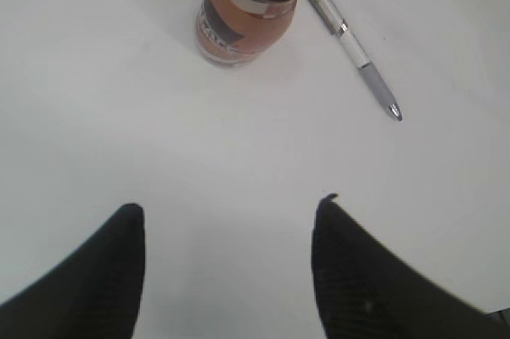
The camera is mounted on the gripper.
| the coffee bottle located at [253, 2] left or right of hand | right |
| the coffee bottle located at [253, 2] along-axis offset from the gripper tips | 14.2 centimeters |
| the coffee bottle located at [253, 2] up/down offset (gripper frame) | 4.5 centimeters up |
